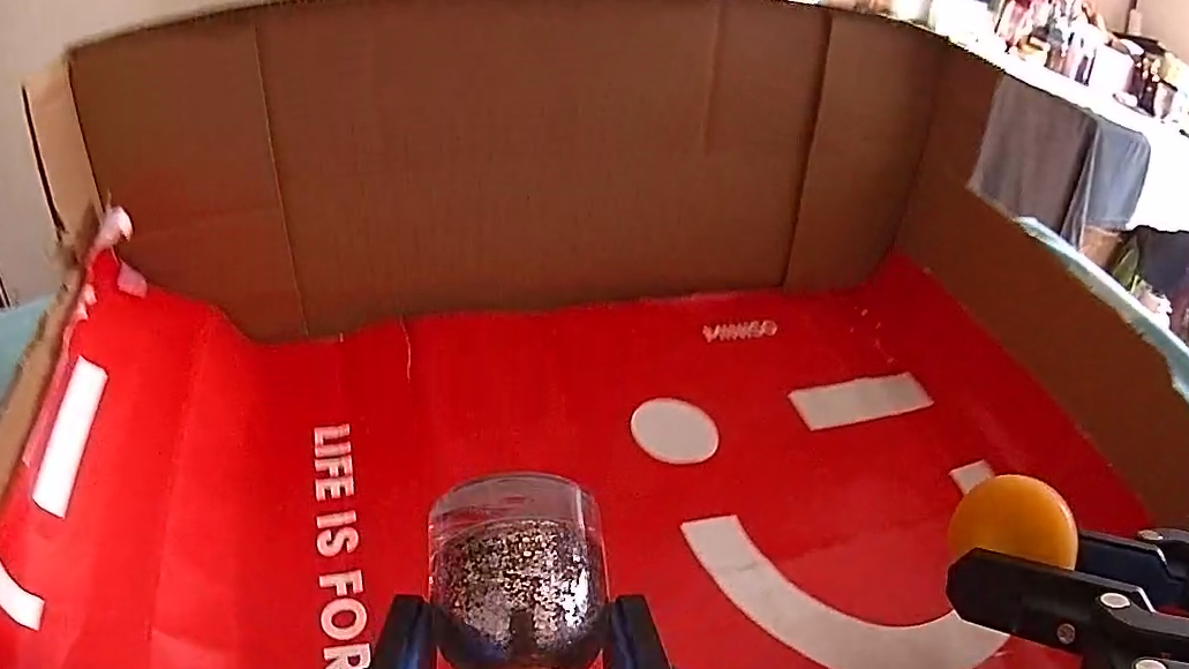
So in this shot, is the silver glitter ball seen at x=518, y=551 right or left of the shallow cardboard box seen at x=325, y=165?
right

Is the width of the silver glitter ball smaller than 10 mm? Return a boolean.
false

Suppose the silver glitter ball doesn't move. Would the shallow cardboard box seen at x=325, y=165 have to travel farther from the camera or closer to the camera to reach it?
closer

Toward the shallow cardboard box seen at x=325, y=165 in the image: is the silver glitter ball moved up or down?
up

